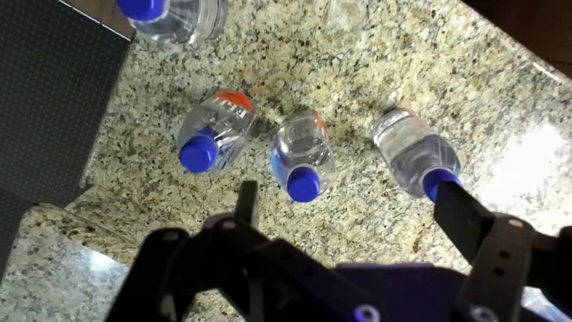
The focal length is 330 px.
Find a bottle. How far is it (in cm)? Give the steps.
Pixel: (228, 120)
Opposite edges: (188, 114), (241, 149)
Size in pixels = sqrt((241 - 188)^2 + (149 - 114)^2) = 64 px
Physical size ≈ 6.4 cm
Distance from the camera = focal length * physical size / size in pixels = 330 * 6.4 / 64 = 33.0 cm
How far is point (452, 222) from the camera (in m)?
0.145
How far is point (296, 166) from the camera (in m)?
0.314
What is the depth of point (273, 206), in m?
0.511
